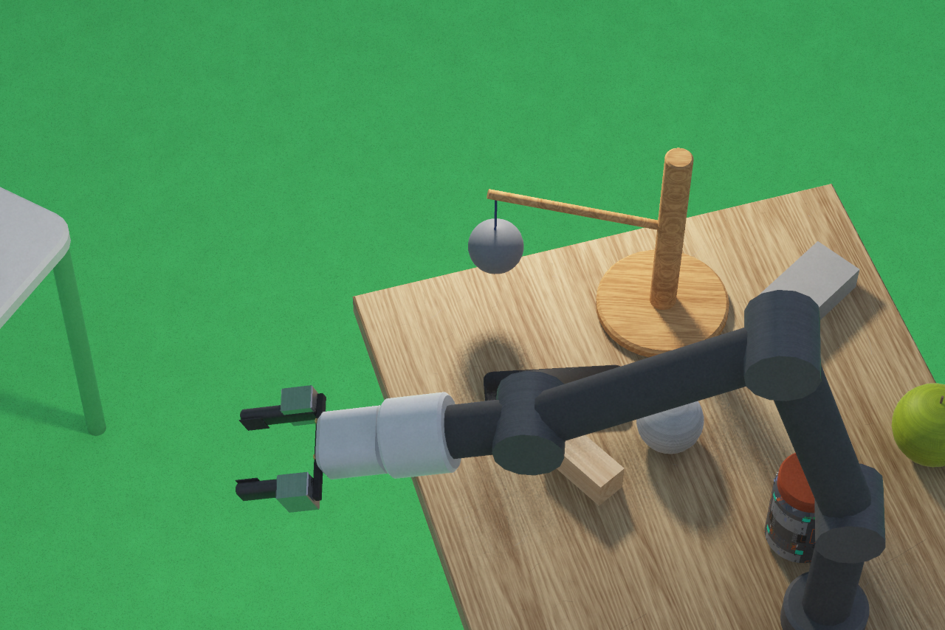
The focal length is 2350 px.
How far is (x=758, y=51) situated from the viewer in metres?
3.981

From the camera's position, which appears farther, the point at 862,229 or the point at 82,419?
the point at 862,229

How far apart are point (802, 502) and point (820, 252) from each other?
14.57 inches

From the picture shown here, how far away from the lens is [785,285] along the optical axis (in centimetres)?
244.0

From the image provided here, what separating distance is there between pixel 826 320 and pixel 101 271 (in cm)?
155.7

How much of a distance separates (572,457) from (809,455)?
1.244 ft

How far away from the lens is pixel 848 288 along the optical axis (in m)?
2.461

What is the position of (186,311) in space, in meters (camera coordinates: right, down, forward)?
(-0.442, -0.005, 3.636)

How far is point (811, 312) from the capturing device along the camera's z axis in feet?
6.185

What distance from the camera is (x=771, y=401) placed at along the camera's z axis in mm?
2387

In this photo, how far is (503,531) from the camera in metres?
2.290

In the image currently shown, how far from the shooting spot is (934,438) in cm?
228.5

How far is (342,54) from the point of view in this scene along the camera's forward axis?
397.0cm

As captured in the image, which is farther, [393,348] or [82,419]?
[82,419]

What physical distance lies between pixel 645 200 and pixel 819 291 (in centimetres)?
135.6

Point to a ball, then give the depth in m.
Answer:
(495, 246), 2.362 m

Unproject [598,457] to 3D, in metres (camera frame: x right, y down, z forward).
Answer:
(0.123, 0.139, 2.304)

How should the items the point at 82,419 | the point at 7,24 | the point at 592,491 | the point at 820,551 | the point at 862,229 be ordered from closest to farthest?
the point at 820,551, the point at 592,491, the point at 82,419, the point at 862,229, the point at 7,24
